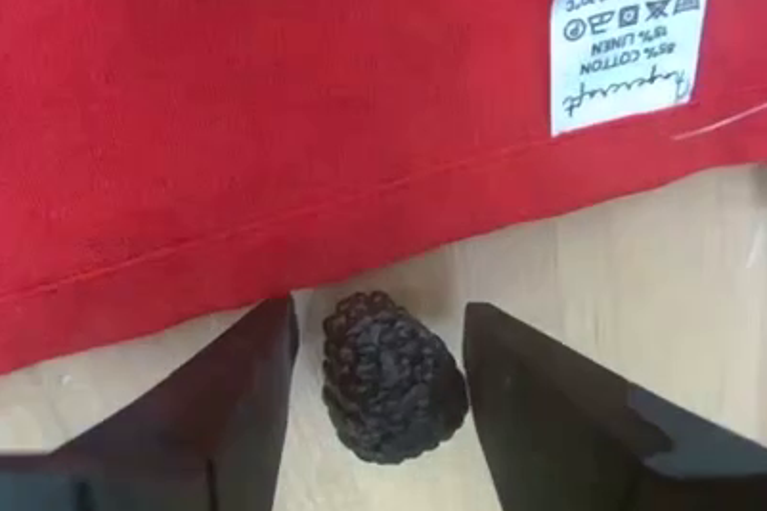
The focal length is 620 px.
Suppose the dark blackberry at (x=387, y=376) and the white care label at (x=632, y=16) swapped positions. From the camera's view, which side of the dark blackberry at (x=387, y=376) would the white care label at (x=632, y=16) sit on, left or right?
left

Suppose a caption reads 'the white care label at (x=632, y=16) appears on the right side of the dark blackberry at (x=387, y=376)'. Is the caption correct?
yes

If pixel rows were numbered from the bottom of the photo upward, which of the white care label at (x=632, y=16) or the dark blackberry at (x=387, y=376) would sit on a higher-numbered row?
the white care label

